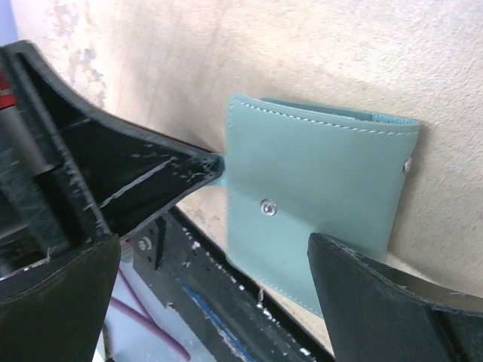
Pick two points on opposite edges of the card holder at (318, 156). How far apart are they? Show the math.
Physical size ≈ 8.0 cm
Edge pixels: (228, 195), (393, 221)
Size in pixels = √((393 - 228)² + (221 - 195)²) = 167 px
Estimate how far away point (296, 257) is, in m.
0.162
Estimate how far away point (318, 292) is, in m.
0.131
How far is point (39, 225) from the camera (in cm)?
13.7
